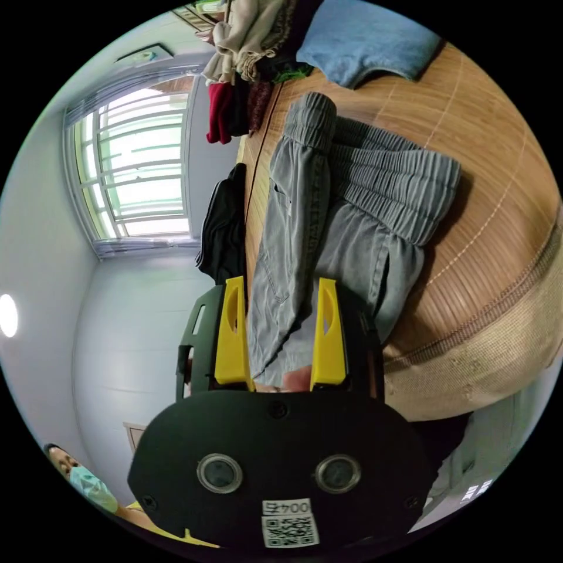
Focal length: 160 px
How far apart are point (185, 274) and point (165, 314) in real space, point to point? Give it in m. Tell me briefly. approx 0.69 m
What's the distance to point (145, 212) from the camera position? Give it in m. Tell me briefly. Somewhere near 1.79 m.
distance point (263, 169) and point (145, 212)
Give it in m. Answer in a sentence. I'd say 2.52 m.
